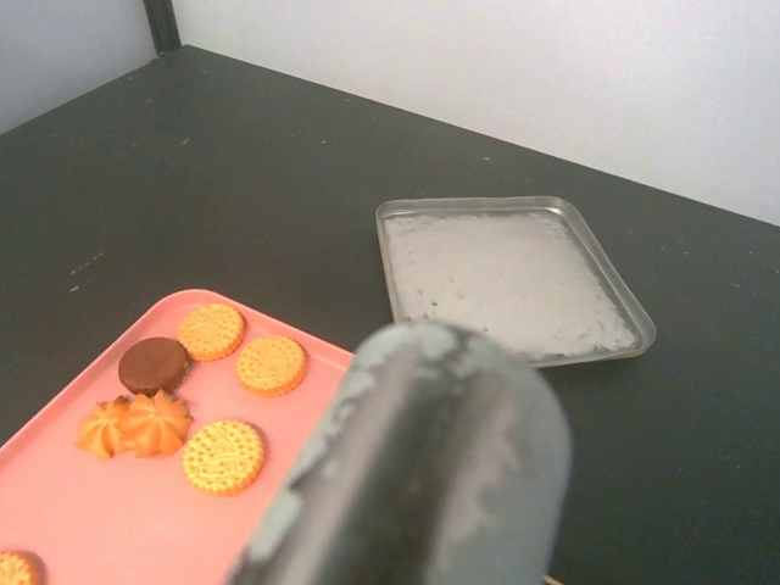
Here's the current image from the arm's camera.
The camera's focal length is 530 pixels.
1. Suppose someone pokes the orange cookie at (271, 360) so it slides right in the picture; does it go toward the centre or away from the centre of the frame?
toward the centre
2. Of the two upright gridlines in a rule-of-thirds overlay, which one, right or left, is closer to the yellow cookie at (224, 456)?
left
